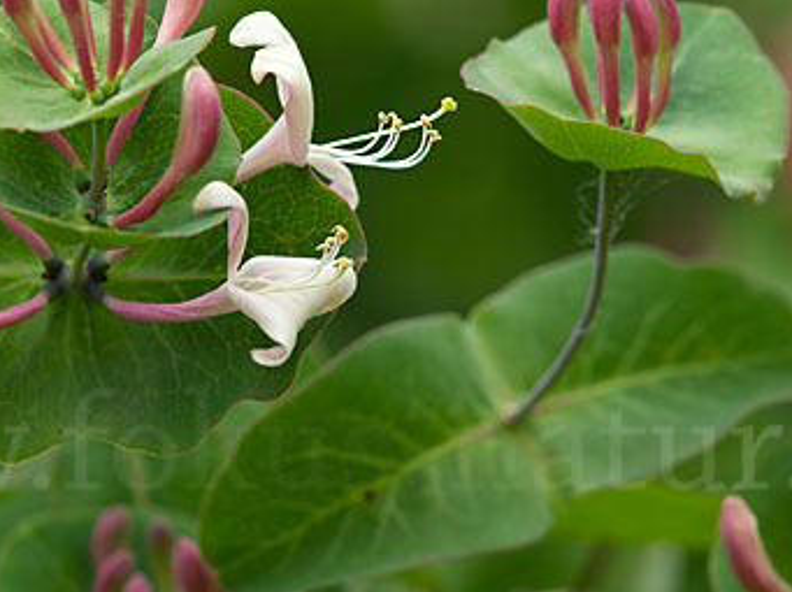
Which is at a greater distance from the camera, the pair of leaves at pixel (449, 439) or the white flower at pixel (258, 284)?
the pair of leaves
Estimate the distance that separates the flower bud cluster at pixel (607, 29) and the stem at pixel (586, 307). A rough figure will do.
approximately 2 inches
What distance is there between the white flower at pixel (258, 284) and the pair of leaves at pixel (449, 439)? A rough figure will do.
approximately 3 inches
